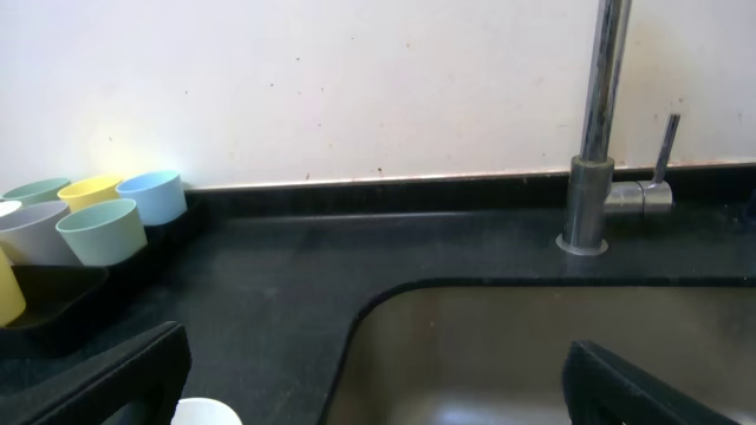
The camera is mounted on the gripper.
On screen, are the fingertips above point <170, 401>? Yes.
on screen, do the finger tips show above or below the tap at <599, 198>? In the image, the finger tips are below the tap at <599, 198>.
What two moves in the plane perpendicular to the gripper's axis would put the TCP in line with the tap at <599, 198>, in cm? Shift 21 cm right and 8 cm down.
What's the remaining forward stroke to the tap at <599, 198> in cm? 27 cm forward.
